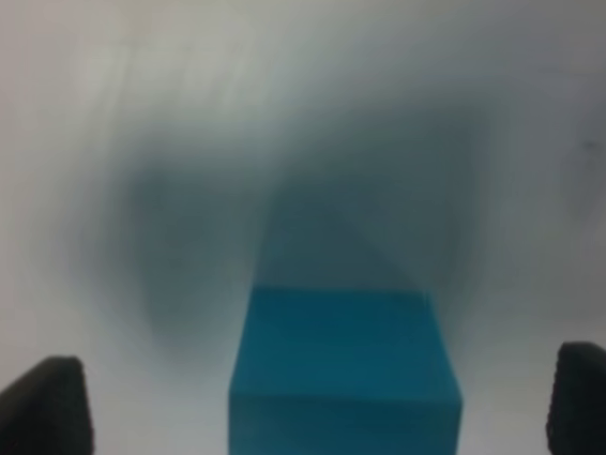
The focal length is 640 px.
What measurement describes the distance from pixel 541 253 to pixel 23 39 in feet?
0.372

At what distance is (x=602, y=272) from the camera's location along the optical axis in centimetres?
13.9

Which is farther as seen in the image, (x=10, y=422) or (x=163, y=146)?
(x=163, y=146)

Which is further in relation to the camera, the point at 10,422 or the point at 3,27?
the point at 3,27

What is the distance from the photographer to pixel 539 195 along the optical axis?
13.4cm

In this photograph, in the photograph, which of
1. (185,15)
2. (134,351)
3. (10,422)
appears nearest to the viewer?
(10,422)

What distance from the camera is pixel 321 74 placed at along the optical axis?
12.7 cm

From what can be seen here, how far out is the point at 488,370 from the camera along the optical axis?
0.487ft

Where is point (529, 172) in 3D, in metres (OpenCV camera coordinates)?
(0.046, -0.011, 0.133)

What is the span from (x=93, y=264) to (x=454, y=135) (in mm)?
81

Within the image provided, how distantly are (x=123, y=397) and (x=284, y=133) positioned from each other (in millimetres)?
71

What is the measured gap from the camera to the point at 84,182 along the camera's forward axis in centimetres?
13.3

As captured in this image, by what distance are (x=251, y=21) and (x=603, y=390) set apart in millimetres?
89

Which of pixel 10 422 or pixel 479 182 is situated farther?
pixel 479 182

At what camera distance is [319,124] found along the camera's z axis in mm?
130

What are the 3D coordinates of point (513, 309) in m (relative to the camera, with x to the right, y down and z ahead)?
(0.046, 0.018, 0.143)

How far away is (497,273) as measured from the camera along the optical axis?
0.141m

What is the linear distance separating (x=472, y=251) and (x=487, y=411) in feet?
0.129

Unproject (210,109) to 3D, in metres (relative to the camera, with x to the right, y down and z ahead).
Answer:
(-0.019, -0.024, 0.129)

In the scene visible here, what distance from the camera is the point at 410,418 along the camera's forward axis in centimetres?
11.2

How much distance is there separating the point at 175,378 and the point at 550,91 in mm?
100

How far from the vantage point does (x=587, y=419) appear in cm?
10.7

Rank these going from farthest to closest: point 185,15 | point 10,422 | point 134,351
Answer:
point 134,351
point 185,15
point 10,422
